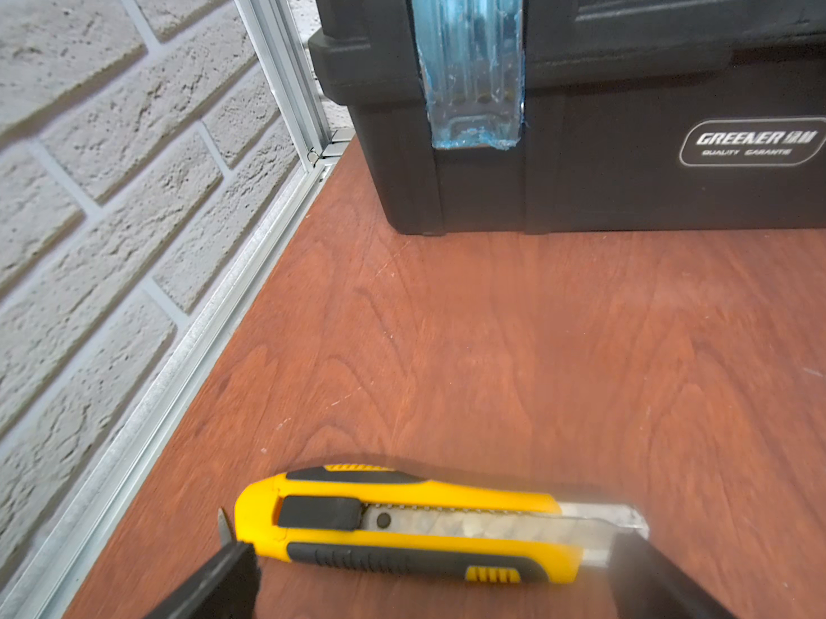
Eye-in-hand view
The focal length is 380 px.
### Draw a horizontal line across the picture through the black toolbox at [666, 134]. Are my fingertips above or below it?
below

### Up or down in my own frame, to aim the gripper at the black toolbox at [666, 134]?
up

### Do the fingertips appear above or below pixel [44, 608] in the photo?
above

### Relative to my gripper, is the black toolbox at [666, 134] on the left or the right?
right

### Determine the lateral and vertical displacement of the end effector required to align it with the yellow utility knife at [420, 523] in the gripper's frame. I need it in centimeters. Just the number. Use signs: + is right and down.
(-0.7, 3.6)

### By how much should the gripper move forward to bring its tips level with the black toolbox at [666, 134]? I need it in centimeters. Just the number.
14.2

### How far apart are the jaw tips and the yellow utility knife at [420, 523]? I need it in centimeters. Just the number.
5.0

